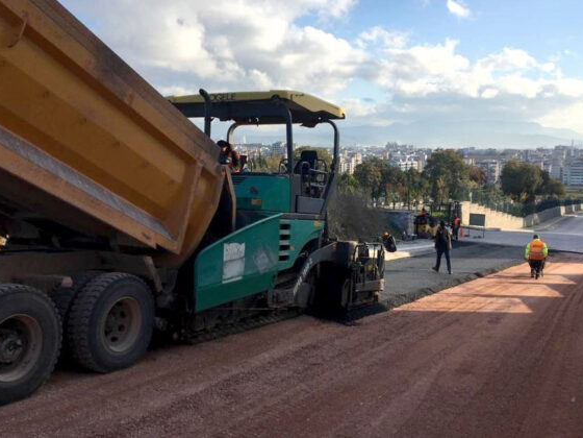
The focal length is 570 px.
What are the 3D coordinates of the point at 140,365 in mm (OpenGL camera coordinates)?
(-1444, -1394, -5405)

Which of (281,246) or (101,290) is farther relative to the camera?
(281,246)

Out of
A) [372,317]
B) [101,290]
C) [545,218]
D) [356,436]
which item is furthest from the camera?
[545,218]

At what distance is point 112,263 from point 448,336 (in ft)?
14.5

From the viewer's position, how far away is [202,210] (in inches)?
231

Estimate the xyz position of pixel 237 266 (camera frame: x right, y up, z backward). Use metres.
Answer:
(-0.59, -0.52, -6.20)

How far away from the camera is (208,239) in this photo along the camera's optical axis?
6330 mm

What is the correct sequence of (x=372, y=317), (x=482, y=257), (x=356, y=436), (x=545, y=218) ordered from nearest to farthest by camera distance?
(x=356, y=436) → (x=372, y=317) → (x=482, y=257) → (x=545, y=218)

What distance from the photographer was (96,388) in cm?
474

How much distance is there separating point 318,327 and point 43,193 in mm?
4167

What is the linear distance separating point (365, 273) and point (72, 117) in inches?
207

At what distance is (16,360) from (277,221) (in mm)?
3251

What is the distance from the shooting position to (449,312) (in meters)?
9.18

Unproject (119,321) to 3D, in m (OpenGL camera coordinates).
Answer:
(-1.63, -0.97, -5.36)

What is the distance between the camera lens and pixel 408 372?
576 cm

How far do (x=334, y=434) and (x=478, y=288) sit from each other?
907cm

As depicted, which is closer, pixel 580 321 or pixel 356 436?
pixel 356 436

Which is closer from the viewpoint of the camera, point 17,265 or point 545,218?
point 17,265

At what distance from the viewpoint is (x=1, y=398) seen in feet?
13.7

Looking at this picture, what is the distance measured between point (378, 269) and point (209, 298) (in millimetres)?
3709

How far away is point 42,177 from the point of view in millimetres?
4211

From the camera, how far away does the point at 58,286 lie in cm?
474

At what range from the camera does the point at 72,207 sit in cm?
457
